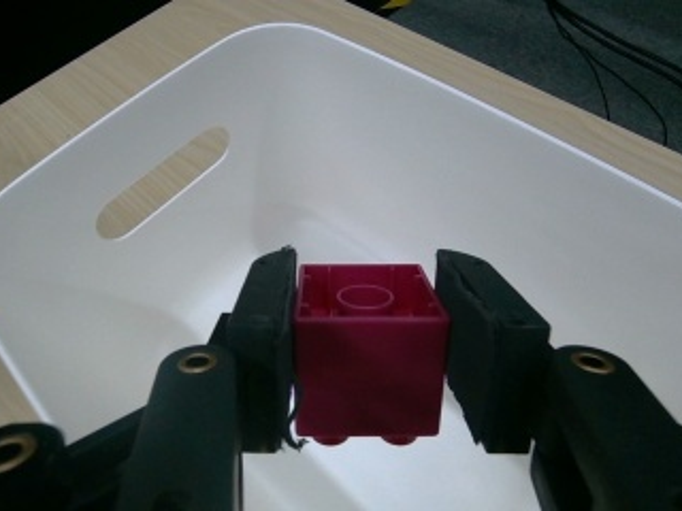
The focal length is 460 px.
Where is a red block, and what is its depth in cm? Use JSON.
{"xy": [371, 318], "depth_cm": 9.1}
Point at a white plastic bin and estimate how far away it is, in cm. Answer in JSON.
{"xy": [374, 171], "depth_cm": 25.8}
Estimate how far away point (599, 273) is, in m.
0.19
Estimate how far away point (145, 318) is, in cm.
27.2
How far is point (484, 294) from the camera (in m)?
0.08
